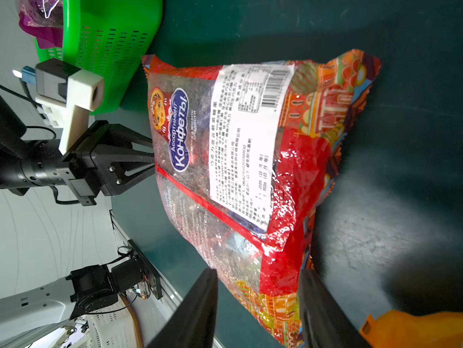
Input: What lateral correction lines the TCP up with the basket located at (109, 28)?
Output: 6.3 in left, approximately.
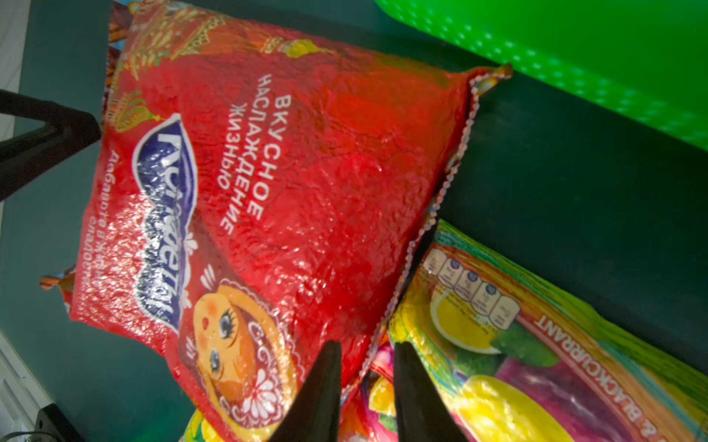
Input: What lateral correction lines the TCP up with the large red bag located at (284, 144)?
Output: 1.2 in left, approximately.
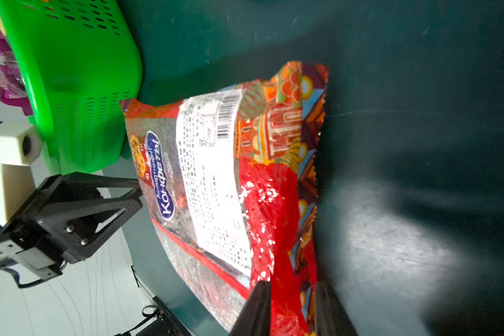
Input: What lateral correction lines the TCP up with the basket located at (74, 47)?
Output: 7.7 in left, approximately.
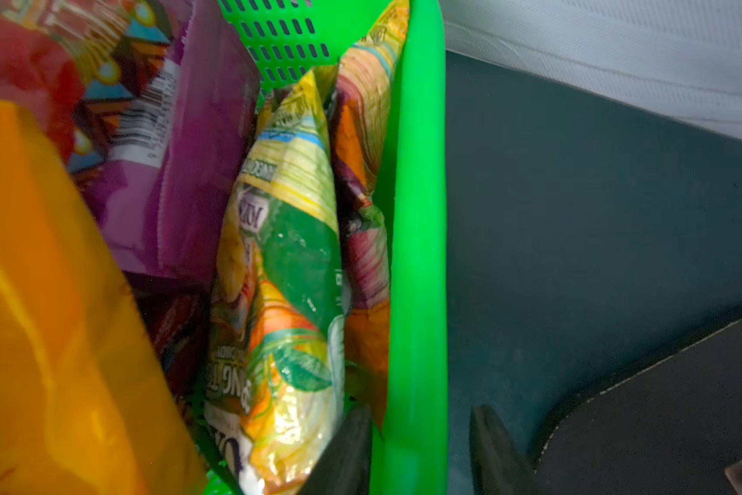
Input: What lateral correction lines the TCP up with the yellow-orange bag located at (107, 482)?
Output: 3.0 in left, approximately.
